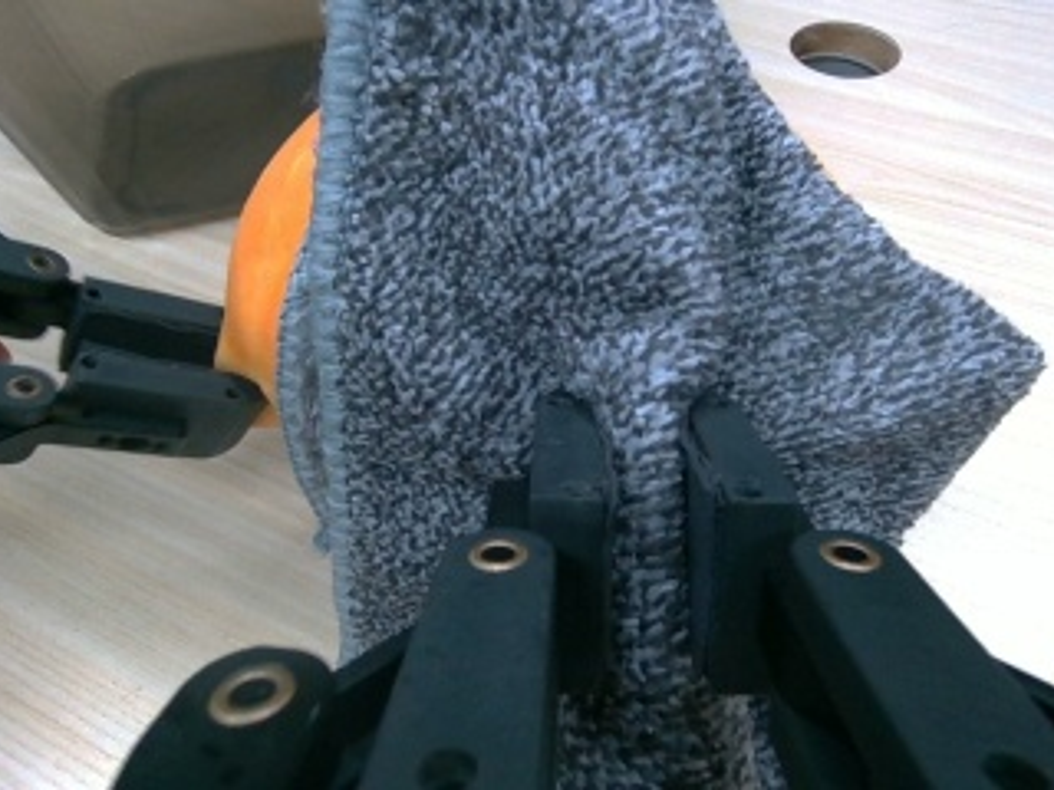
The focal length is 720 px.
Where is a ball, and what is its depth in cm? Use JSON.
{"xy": [268, 248], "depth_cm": 15.3}
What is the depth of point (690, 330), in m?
0.094
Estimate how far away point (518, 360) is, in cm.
10.1
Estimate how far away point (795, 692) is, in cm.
7.0
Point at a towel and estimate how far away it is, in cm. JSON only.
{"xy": [614, 212], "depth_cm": 9.5}
